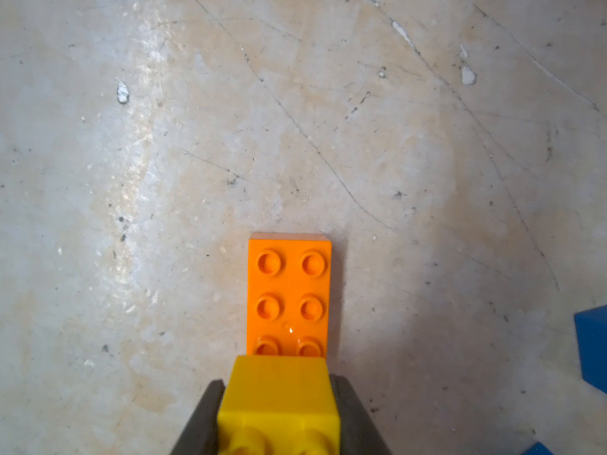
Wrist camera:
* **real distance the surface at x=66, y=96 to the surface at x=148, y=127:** 3.6 cm.
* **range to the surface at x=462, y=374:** 14.6 cm.
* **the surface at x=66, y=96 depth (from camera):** 11.5 cm.
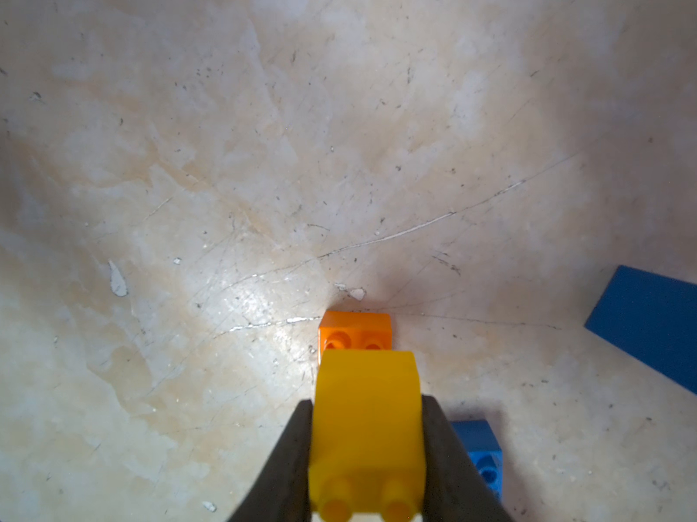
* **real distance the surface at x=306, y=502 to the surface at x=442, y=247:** 10.2 cm.
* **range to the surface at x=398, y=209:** 13.4 cm.
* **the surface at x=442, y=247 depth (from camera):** 13.5 cm.
